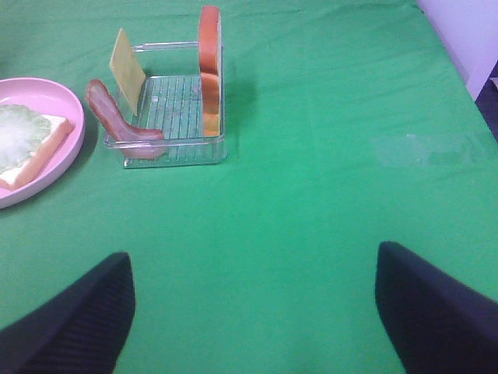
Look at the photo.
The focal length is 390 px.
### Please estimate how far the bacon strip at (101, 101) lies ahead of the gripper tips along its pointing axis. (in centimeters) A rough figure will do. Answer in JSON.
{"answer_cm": 33}

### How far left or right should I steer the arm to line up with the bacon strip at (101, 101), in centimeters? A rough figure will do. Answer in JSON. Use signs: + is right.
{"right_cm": -15}

